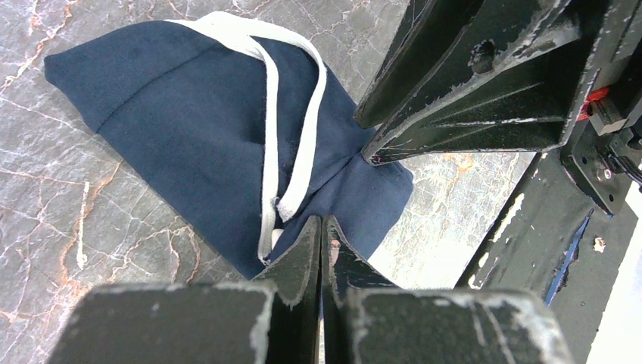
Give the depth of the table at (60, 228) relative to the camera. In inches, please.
5 in
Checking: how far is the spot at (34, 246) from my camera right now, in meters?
0.12 m
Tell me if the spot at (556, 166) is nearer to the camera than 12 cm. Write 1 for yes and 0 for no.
0
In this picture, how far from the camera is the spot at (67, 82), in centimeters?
12 cm
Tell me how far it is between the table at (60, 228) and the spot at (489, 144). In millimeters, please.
175 mm
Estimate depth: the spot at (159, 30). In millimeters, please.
136 mm
